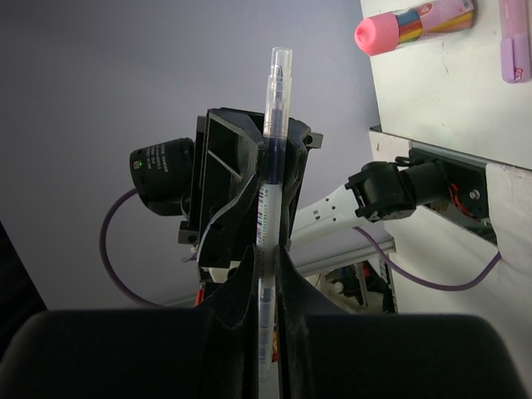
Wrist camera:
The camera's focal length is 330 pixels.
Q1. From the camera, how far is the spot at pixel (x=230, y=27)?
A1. Approximately 676 mm.

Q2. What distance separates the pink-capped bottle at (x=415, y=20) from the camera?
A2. Estimated at 360 mm.

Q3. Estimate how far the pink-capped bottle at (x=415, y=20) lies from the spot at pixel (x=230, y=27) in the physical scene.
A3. 434 mm

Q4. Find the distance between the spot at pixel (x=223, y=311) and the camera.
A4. Approximately 75 mm.

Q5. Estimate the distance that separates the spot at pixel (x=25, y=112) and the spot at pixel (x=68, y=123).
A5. Just about 86 mm.

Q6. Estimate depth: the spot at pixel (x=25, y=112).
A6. Maybe 688 mm.

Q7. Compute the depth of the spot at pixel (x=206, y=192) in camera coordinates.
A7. It's about 199 mm away.

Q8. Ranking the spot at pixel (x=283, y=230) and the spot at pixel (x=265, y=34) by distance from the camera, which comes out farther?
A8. The spot at pixel (x=265, y=34) is farther.

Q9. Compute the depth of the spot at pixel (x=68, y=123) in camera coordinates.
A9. 702 mm from the camera.

